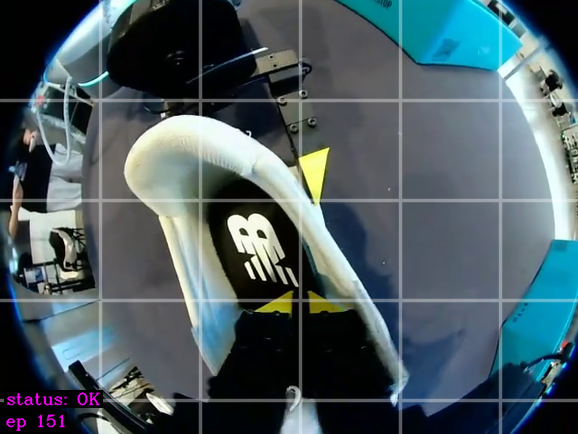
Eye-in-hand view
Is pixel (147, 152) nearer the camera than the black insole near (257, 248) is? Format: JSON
{"estimate": true}
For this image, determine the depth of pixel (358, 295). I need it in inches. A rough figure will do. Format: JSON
{"estimate_in": 3}
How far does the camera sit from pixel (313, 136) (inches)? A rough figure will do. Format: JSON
{"estimate_in": 4}
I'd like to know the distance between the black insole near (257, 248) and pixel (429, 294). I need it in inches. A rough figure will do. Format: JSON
{"estimate_in": 7}
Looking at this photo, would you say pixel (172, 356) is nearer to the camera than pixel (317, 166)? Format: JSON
{"estimate": false}
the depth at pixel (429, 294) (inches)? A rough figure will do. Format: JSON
{"estimate_in": 6}
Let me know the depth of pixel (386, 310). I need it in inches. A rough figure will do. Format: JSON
{"estimate_in": 6}
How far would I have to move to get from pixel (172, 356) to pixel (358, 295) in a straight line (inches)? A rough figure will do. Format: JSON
{"estimate_in": 11}
